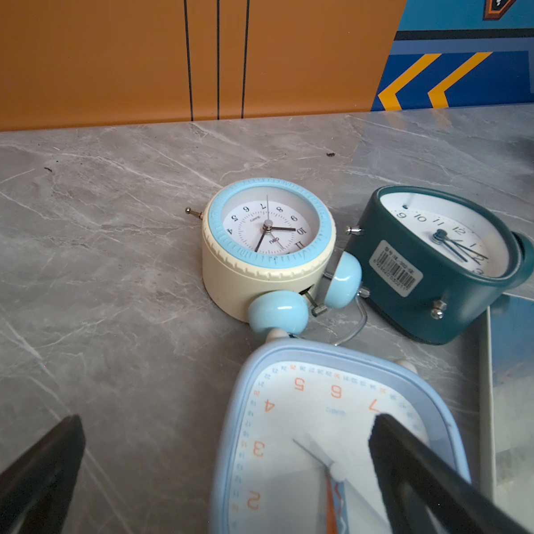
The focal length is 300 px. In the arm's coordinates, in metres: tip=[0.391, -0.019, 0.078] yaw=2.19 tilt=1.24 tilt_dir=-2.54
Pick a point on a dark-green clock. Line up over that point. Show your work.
Dark-green clock: pixel (430, 269)
Going straight down, the gripper lands at: (228, 454)
Error right in the image ≈ 0.108 m
Error up in the image ≈ 0.080 m
Image right, in the arm's axes = (cos(yaw), sin(yaw)) = (cos(2.19), sin(2.19)) = (-0.580, 0.814)
Image up, in the arm's axes = (-sin(yaw), cos(yaw)) = (-0.814, -0.580)
Move = error right × image right + error up × image up = 0.108 × (-0.580, 0.814) + 0.080 × (-0.814, -0.580) = (-0.128, 0.042) m
New position = tip + move = (0.391, -0.019) + (-0.128, 0.042) = (0.263, 0.023) m
Length of the move = √((-0.128)² + 0.042²) = 0.135 m
Already lined up (within 0.02 m)? 0.135 ≥ 0.02, so no
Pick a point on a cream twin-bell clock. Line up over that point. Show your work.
Cream twin-bell clock: pixel (267, 250)
Going straight down, the gripper lands at: (228, 454)
Error right in the image ≈ 0.022 m
Error up in the image ≈ 0.098 m
Image right, in the arm's axes = (cos(yaw), sin(yaw)) = (cos(2.19), sin(2.19)) = (-0.580, 0.814)
Image up, in the arm's axes = (-sin(yaw), cos(yaw)) = (-0.814, -0.580)
Move = error right × image right + error up × image up = 0.022 × (-0.580, 0.814) + 0.098 × (-0.814, -0.580) = (-0.093, -0.039) m
New position = tip + move = (0.391, -0.019) + (-0.093, -0.039) = (0.298, -0.058) m
Length of the move = √((-0.093)² + (-0.039)²) = 0.101 m
Already lined up (within 0.02 m)? 0.101 ≥ 0.02, so no
